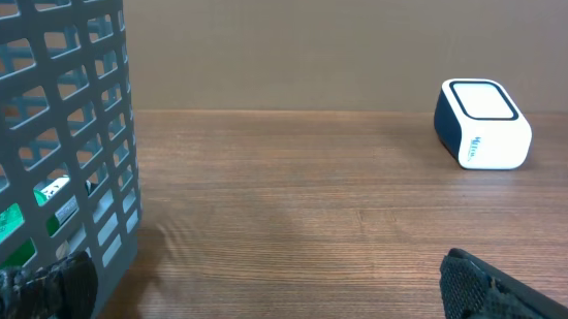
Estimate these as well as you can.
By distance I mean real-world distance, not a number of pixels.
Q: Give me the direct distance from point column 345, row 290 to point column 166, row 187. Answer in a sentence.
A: The segment joining point column 345, row 290 and point column 166, row 187 has a length of 246 mm.
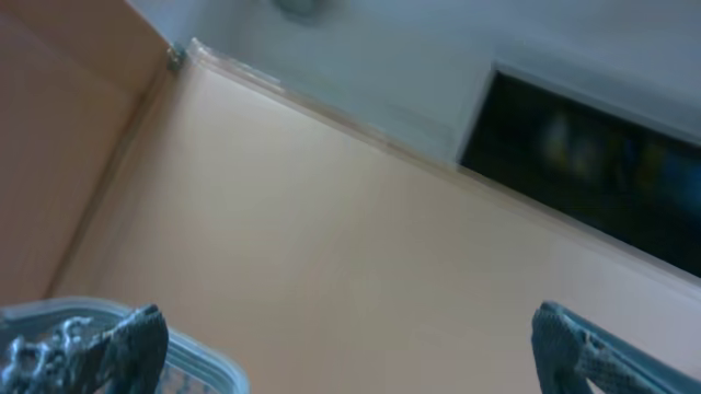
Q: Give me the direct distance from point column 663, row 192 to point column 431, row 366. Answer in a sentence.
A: The segment joining point column 663, row 192 and point column 431, row 366 has a length of 1622 mm.
